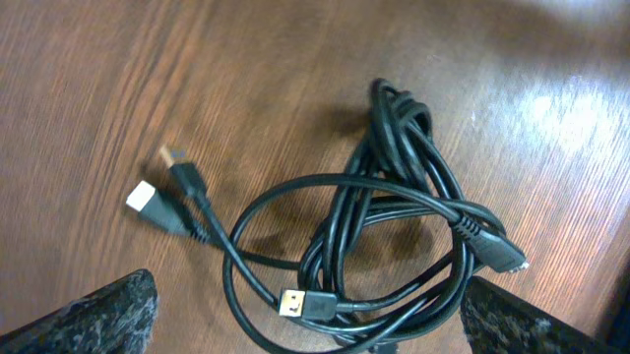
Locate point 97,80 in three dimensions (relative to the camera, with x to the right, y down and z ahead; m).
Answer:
(-0.134, -0.060, 0.195)

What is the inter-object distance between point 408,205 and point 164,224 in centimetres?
14.1

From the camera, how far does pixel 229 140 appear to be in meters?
0.20

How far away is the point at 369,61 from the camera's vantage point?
0.661ft

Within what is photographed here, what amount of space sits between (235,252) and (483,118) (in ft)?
0.58

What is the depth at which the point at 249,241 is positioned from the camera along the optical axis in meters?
0.21

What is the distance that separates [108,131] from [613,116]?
1.078 ft

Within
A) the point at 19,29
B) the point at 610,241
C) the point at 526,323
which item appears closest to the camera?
the point at 526,323

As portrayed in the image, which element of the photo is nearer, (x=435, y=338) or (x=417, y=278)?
(x=417, y=278)

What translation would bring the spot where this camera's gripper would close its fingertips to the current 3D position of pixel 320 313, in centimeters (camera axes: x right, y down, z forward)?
(0.3, 3.8, 7.2)

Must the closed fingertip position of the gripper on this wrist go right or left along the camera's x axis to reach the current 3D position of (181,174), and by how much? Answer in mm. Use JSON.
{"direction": "left", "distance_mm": 70}

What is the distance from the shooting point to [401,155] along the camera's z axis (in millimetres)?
140

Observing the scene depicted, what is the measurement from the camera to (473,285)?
91mm

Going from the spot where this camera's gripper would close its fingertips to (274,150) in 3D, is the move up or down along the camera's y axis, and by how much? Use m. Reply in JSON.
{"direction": "up", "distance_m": 0.051}

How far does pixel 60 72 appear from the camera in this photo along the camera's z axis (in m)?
0.19

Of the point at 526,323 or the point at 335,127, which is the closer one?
the point at 526,323

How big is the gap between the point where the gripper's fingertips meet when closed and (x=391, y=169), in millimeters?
70

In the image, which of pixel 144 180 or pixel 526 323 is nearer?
pixel 526 323

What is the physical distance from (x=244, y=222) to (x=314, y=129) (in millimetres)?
73

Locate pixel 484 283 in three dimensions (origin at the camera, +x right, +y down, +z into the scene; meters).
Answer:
(0.046, 0.029, 0.087)

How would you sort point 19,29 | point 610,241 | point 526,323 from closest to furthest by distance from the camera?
point 526,323, point 19,29, point 610,241

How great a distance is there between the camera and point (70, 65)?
19.4 centimetres

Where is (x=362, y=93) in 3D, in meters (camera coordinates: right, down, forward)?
(0.030, -0.053, 0.203)

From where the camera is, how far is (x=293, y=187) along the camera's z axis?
0.16 metres

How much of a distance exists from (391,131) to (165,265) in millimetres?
167

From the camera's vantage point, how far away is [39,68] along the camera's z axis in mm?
193

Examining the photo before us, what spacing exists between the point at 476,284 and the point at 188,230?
6.34 inches
